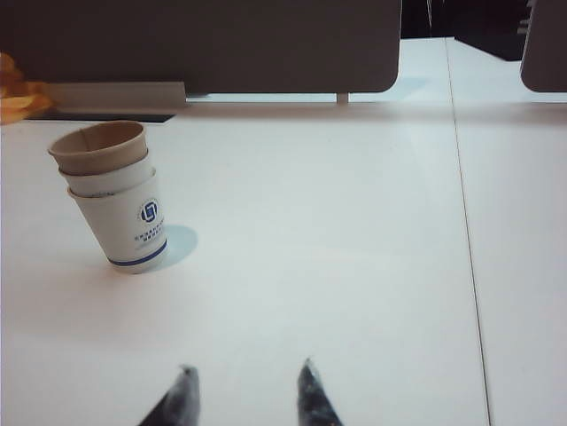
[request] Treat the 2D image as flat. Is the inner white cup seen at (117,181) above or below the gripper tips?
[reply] Above
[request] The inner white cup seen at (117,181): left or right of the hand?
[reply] Left
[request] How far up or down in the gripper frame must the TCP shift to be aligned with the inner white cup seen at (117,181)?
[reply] Down 6.7 cm
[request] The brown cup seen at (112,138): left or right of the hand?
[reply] Left
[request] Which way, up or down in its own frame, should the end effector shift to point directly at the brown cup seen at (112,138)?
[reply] Down
